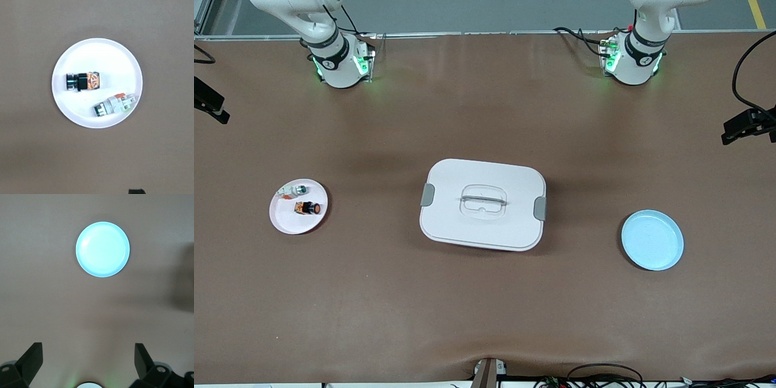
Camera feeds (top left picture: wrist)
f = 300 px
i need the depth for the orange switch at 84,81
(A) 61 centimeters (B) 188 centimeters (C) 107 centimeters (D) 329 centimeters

(A)

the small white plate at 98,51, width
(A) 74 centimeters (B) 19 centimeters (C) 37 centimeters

(B)

